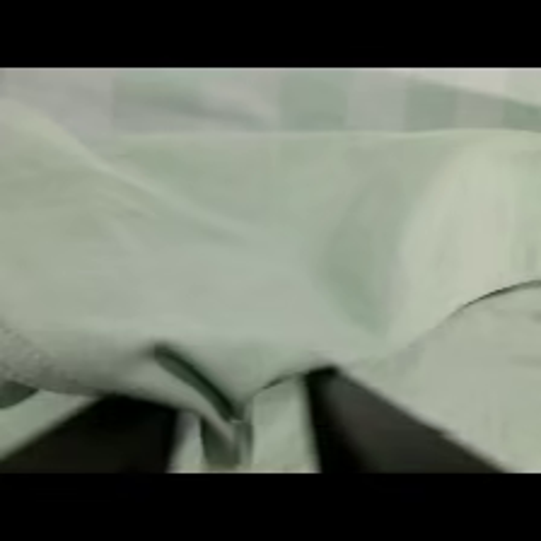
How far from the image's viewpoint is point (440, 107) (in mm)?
318

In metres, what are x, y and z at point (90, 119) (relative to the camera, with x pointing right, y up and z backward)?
(-0.062, 0.062, -0.223)

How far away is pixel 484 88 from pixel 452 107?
0.094ft

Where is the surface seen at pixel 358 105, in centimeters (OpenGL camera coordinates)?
(5.3, 8.7, -29.0)

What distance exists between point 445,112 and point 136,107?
0.18 m

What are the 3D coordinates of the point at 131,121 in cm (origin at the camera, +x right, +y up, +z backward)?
(-4.8, 6.3, -23.2)

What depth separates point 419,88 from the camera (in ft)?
1.01

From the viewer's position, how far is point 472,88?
0.33 meters

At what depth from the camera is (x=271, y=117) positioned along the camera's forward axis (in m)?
0.27

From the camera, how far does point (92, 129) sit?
0.734 feet

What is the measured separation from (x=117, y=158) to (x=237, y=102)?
0.06m

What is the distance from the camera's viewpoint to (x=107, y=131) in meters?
0.23

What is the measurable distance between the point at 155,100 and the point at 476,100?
19.6 centimetres

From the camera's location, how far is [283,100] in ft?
0.88

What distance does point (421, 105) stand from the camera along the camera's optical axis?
31.1 cm

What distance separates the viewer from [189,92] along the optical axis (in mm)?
244

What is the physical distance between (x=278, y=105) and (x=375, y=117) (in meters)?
0.06
